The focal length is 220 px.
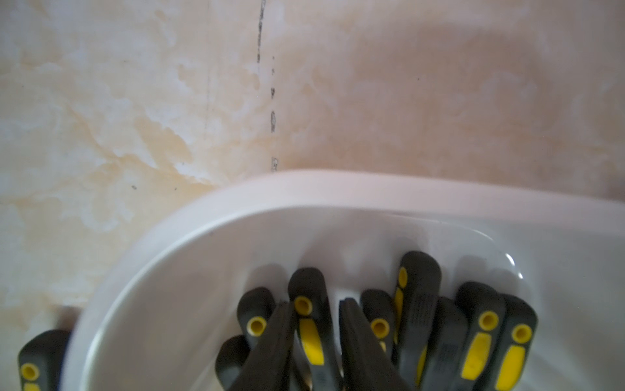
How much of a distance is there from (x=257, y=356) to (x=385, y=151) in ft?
0.295

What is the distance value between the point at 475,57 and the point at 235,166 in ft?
0.388

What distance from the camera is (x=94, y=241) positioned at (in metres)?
0.105

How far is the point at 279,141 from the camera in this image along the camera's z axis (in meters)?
0.101

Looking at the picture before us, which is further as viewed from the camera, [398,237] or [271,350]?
[398,237]

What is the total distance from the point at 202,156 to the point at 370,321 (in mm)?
100

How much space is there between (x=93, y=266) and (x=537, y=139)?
219 millimetres

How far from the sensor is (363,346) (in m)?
0.071

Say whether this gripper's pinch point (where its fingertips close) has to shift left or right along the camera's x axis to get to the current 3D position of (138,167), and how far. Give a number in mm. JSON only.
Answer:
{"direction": "left", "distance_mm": 83}

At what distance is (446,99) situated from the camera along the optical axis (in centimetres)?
10.0

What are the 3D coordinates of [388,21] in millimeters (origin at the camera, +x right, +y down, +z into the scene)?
(33, -70, 96)

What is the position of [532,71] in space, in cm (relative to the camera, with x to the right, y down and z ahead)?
(9.9, -5.1, 9.9)

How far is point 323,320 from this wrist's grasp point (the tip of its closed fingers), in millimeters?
9

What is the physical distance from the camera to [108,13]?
0.312 feet

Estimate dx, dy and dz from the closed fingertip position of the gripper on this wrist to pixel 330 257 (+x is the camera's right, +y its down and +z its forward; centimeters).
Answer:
(0.8, -2.2, 0.8)

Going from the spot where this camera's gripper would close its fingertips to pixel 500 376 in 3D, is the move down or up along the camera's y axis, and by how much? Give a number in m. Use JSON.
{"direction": "down", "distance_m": 0.025}

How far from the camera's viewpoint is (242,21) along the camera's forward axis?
0.096 m

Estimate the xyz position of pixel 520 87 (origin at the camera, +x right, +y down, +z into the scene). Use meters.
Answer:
(0.094, -0.045, 0.100)

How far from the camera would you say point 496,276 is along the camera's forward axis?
10.7 cm

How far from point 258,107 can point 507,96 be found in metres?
0.114

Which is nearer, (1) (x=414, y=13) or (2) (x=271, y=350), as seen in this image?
(2) (x=271, y=350)

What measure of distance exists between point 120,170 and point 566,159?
21.0cm

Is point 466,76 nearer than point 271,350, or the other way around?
point 271,350

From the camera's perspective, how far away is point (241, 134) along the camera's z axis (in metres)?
0.101

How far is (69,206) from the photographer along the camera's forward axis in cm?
10.4
